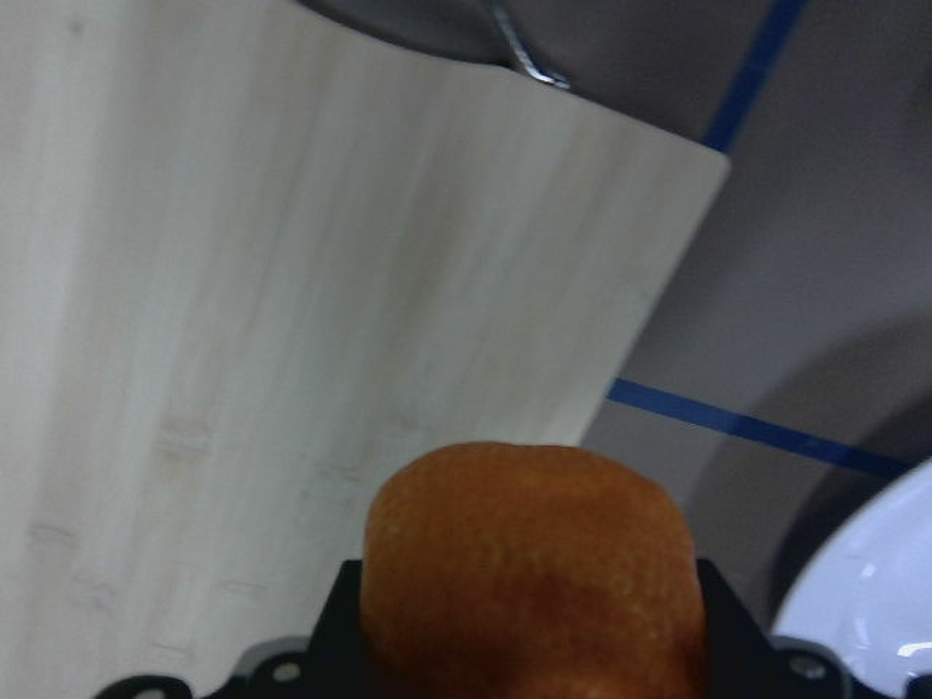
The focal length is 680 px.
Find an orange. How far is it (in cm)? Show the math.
Location: (529, 571)
Opposite edges: (363, 570), (695, 570)
Span in the image = 695 - 363 = 332 px
True span ≈ 6.5 cm
Depth = focal length · true span / span in the image = 680 · 6.5 / 332 = 13.3 cm
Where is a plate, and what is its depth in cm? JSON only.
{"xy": [859, 600], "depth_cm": 28.9}
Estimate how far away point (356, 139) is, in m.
0.208
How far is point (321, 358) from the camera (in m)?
0.238
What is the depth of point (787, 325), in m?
0.253
